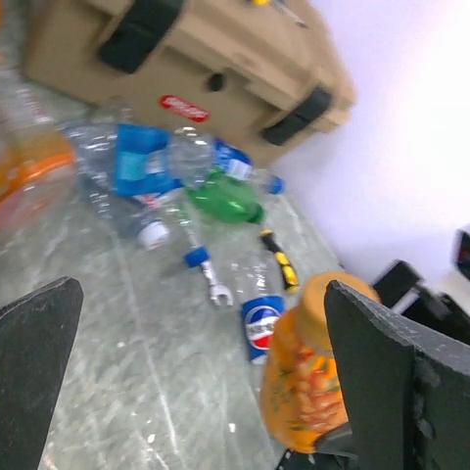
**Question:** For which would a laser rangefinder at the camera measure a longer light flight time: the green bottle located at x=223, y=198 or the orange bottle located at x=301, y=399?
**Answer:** The green bottle

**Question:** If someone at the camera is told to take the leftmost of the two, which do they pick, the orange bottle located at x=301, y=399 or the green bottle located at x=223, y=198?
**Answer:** The green bottle

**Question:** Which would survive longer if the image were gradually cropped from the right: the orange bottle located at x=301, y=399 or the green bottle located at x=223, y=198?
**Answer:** The green bottle

